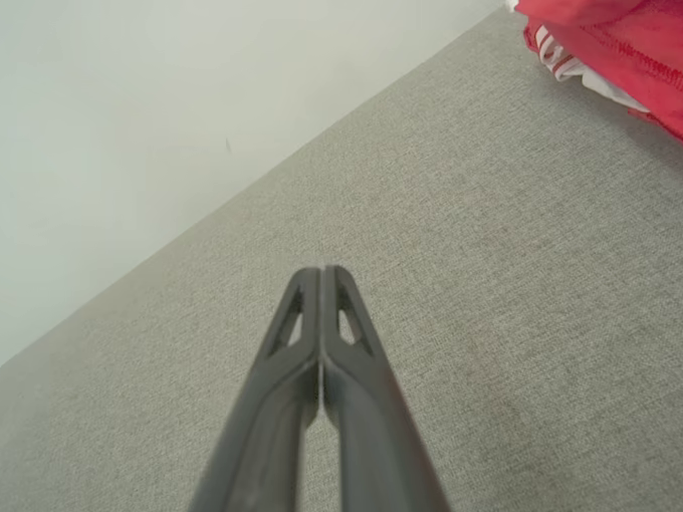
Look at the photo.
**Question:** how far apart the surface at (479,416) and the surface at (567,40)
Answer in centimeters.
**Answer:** ~16.5 cm.

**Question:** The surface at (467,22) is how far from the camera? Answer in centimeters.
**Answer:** ~59.6 cm.

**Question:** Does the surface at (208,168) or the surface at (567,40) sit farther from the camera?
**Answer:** The surface at (208,168).

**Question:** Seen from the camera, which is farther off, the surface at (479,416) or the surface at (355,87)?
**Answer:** The surface at (355,87).

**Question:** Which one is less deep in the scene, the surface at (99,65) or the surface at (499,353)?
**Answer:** The surface at (499,353).

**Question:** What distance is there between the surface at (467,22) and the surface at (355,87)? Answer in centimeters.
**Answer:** ~15.4 cm.

